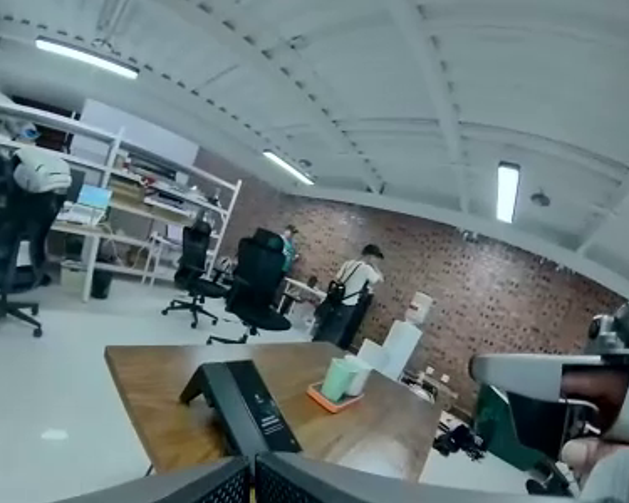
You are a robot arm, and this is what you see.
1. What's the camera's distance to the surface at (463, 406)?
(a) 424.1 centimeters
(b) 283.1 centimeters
(b)
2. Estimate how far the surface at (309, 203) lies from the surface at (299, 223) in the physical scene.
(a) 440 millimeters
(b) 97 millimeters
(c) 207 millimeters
(a)
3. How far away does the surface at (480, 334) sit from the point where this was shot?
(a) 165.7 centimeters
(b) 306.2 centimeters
(b)
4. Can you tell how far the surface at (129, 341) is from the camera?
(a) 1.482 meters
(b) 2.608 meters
(a)
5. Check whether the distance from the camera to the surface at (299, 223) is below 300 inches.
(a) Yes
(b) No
(a)
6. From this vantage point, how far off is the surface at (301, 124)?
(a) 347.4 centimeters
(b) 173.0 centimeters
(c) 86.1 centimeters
(a)
